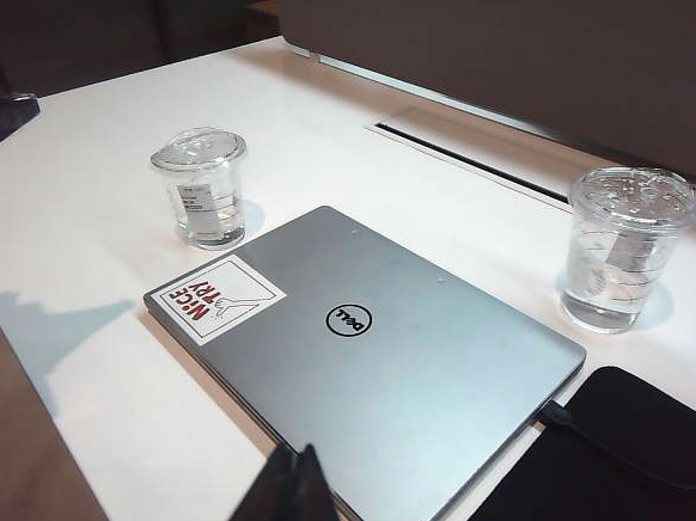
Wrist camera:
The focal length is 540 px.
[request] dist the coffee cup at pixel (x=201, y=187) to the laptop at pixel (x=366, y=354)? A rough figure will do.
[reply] 238 millimeters
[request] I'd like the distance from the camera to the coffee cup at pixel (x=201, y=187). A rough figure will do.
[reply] 536 millimeters
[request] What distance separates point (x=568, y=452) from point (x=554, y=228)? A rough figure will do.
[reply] 294 millimeters
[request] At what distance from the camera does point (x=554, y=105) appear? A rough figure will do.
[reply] 754 millimeters
